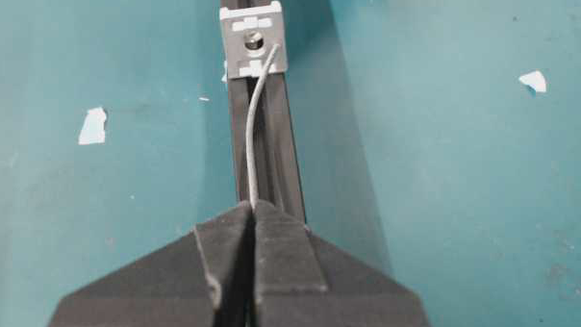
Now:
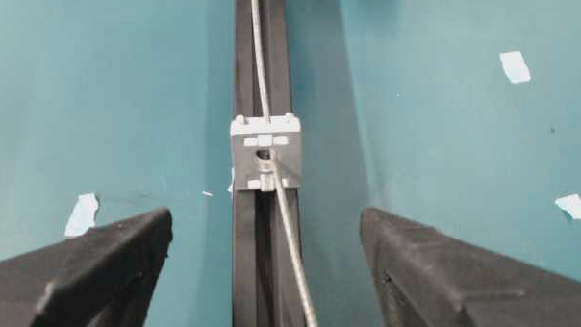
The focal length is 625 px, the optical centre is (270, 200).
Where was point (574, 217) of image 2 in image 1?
[537, 91]
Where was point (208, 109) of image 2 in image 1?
[197, 26]
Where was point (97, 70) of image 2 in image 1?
[92, 1]
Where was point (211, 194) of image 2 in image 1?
[208, 99]
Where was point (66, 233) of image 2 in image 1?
[80, 142]
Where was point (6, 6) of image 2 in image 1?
out of view
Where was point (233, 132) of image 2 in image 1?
[221, 17]
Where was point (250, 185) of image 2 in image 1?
[242, 72]
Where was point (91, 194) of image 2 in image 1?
[99, 108]
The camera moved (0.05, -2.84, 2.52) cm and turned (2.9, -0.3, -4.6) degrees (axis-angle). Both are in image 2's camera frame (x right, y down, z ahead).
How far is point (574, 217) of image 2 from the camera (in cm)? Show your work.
Same point in image 1: (537, 91)
Lens distortion: small
Corrected for the turn = (537, 91) rotated by (-2.9, 0.3, 4.6) degrees = (546, 145)
Shift in y = 145 − 217 = -72 px
Pixels from centre = 145 − 200 = -55 px
Depth = (focal length × move down − pixels from centre × move ahead) / shift = (625 × (-2.84) − (-55) × 2.52) / (-72) = (-1775 − (-138.6)) / (-72) = -1636.4 / (-72) = 22.7 cm
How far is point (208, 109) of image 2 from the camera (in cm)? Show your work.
Same point in image 1: (197, 26)
Lens distortion: small
Corrected for the turn = (197, 26) rotated by (-2.9, 0.3, 4.6) degrees = (214, 55)
Shift in y = 55 − 109 = -54 px
Pixels from centre = 55 − 200 = -145 px
Depth = (focal length × move down − pixels from centre × move ahead) / shift = (625 × (-2.84) − (-145) × 2.52) / (-54) = (-1775 − (-365.4)) / (-54) = -1409.6 / (-54) = 26.1 cm
